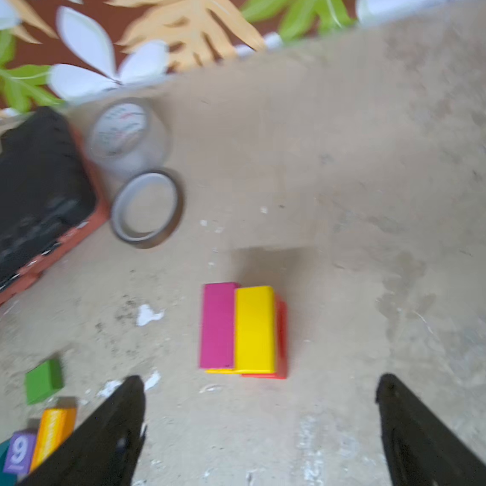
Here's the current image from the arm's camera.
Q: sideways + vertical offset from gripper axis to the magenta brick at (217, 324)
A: Shift 3.0 centimeters left and 7.7 centimeters down.
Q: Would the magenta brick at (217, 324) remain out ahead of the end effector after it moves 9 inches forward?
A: Nope.
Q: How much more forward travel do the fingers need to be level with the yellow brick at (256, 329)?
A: Around 10.0 centimeters forward.
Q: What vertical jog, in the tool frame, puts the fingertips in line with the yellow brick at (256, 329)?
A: You'd move 7.4 centimeters down.
